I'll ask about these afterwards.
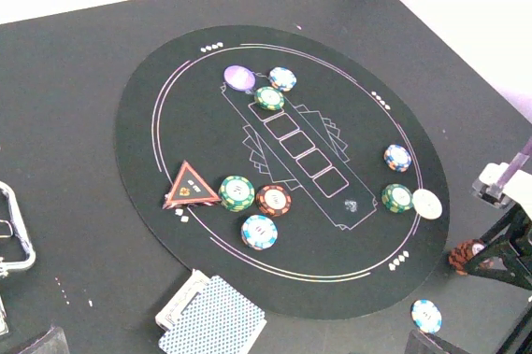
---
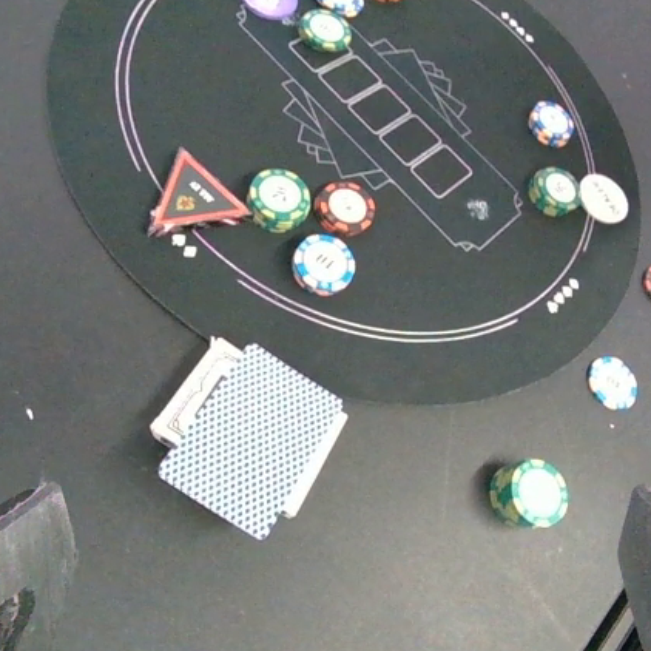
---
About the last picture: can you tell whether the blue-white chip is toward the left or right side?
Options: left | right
right
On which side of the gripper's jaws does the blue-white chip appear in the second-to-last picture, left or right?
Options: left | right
right
